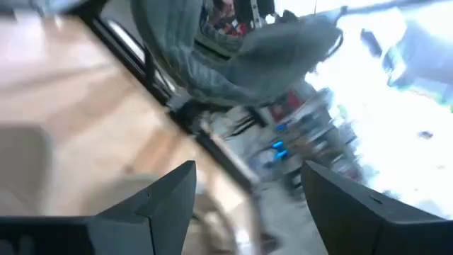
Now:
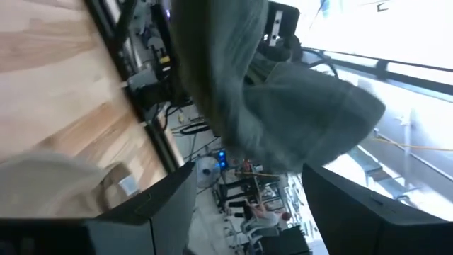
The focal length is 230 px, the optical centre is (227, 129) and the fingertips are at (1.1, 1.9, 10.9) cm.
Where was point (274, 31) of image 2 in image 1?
[256, 15]
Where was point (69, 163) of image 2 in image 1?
[150, 178]
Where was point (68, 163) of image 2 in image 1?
[149, 179]
